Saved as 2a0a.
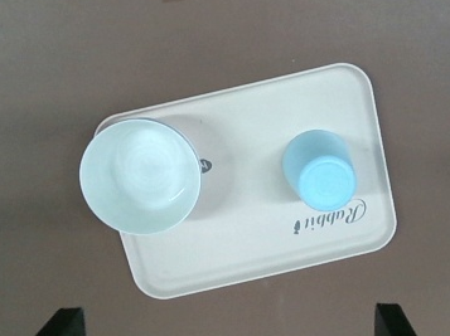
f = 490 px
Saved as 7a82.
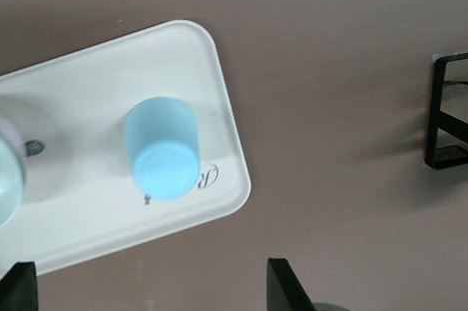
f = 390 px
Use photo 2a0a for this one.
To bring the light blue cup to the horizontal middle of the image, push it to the left.
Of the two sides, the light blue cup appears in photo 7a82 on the left.
